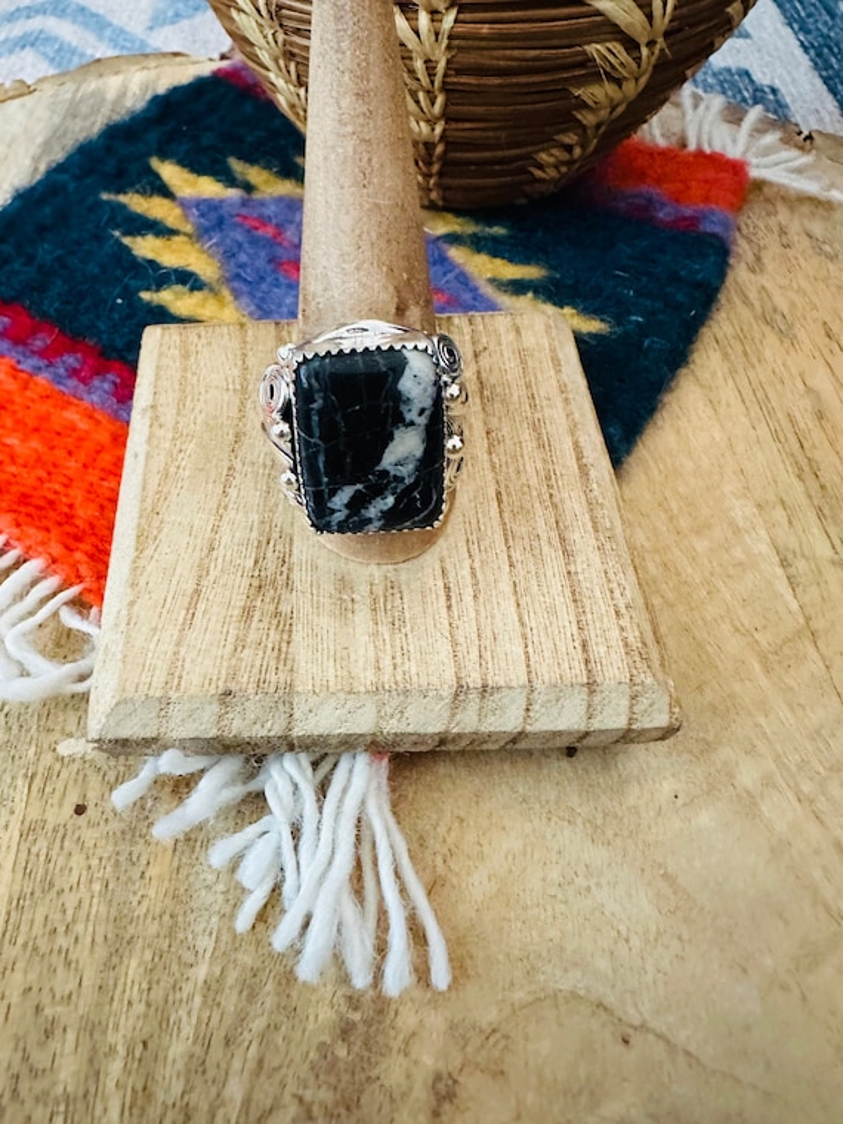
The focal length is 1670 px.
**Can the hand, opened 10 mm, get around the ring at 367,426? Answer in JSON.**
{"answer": false}

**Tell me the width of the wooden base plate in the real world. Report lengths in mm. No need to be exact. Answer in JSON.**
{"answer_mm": 72}

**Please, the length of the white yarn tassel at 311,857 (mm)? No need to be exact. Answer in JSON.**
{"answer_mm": 47}

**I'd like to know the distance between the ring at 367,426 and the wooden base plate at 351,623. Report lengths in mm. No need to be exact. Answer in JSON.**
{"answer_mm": 28}

